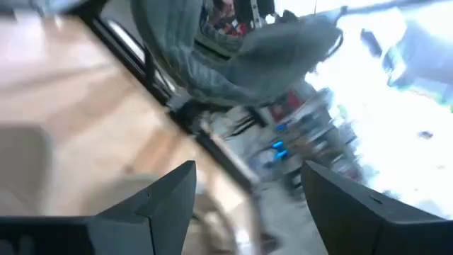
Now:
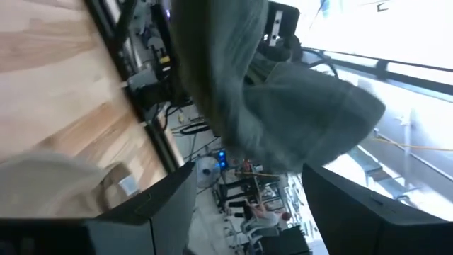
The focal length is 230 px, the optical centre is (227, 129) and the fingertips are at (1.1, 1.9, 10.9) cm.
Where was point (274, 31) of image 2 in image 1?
[256, 15]
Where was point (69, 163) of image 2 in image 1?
[150, 178]
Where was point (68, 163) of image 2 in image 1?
[149, 179]
